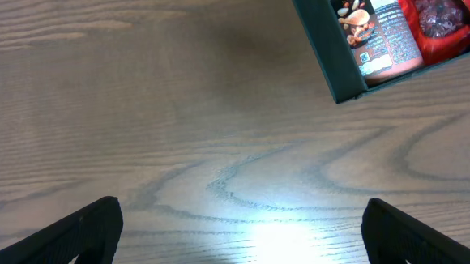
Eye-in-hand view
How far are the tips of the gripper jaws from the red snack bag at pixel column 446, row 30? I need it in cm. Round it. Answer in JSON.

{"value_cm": 28}

